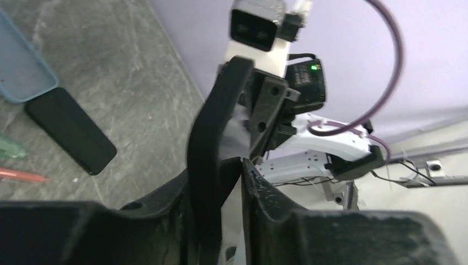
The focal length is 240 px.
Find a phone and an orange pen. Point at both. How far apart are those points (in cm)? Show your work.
Phone: pixel (52, 110), depth: about 36.6 cm
Orange pen: pixel (30, 176), depth: about 31.9 cm
Difference across the image: about 9.5 cm
Depth difference = 36.6 - 31.9 = 4.7 cm
Distance = sqrt(difference across the image^2 + depth difference^2) = sqrt(9.5^2 + 4.7^2) = 10.6 cm
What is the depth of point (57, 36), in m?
0.41
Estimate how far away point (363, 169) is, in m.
0.46
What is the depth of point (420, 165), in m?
0.76
